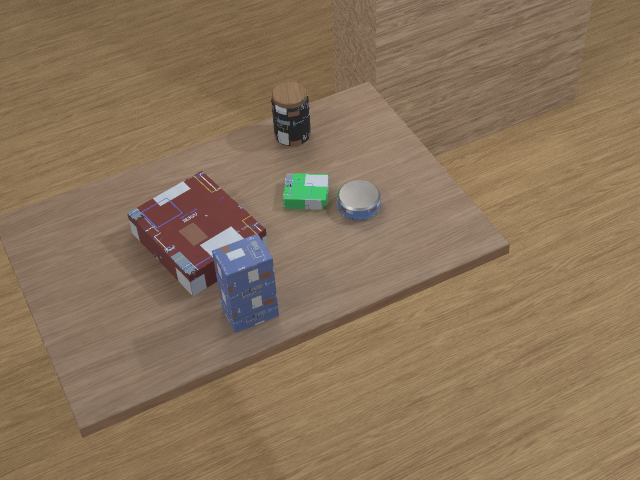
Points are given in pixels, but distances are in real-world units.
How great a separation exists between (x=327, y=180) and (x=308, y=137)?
15.4cm

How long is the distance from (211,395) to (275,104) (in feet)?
3.186

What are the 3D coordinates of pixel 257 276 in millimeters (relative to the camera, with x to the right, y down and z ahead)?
(-107, 63, 1809)

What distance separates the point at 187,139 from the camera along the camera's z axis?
11.429 ft

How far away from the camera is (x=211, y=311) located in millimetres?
1925

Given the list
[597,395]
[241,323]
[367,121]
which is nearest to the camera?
[241,323]

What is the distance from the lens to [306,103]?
7.054 ft

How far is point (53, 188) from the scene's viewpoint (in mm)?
3353

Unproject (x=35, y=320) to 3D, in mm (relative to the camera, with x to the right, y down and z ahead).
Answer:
(-520, 147, 1927)

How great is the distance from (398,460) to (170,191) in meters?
1.007

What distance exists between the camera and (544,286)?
3006 mm

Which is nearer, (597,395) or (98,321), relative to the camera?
(98,321)

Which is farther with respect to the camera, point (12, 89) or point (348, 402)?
point (12, 89)

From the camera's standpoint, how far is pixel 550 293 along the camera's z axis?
2988mm

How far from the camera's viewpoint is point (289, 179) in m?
2.107

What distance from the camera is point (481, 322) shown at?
2.928 m

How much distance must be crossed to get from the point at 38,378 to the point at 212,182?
3.562 ft
